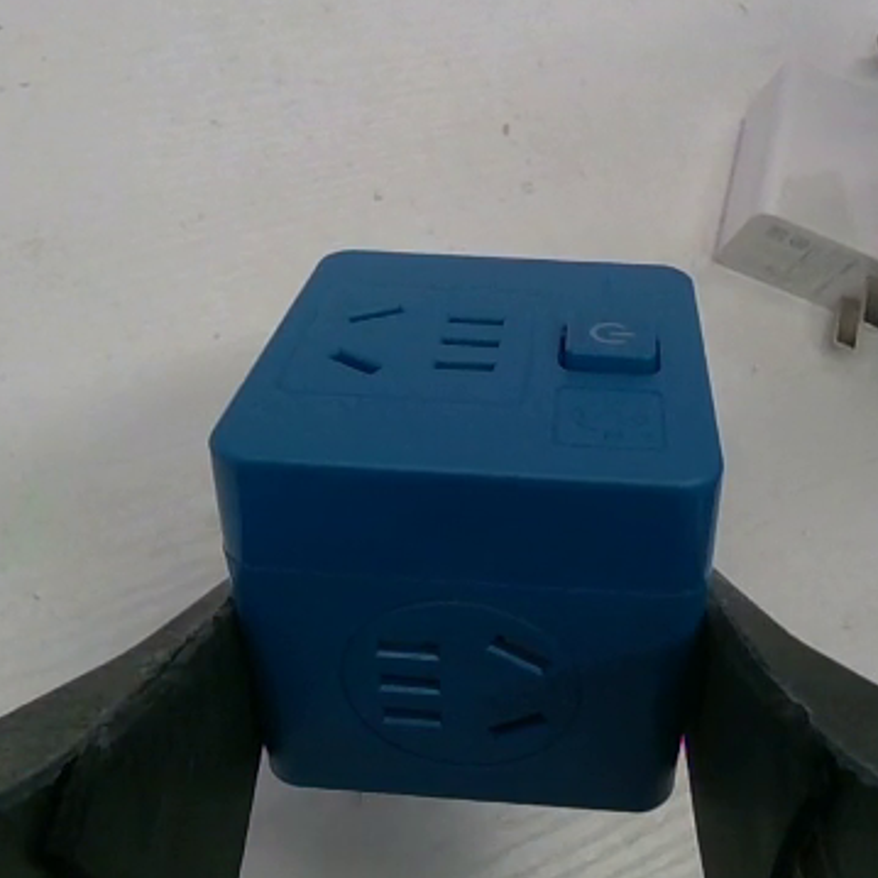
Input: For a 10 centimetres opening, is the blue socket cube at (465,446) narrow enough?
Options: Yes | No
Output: Yes
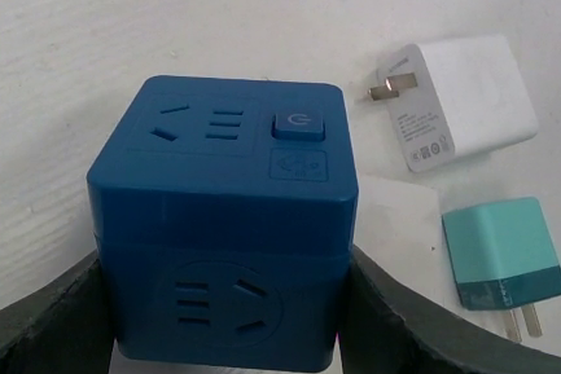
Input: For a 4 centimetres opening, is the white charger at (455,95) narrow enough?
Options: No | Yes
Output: No
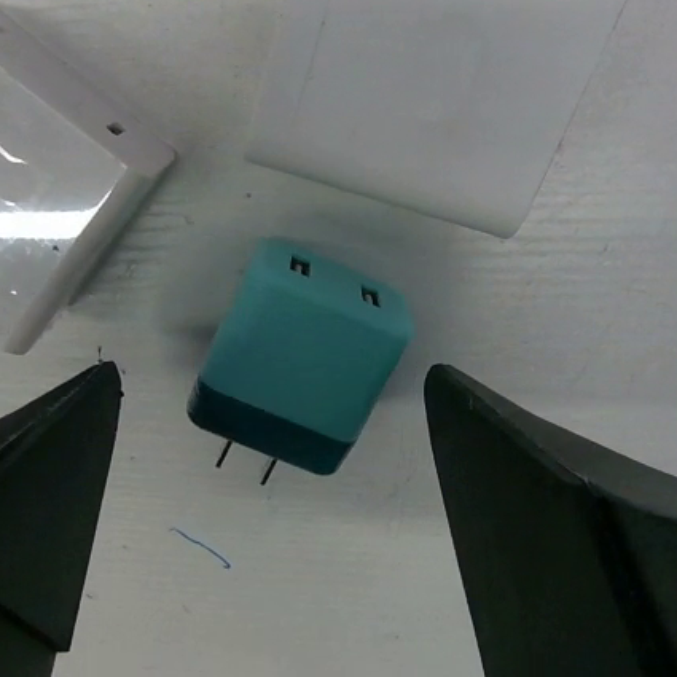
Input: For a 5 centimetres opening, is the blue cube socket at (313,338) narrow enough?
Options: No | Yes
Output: Yes
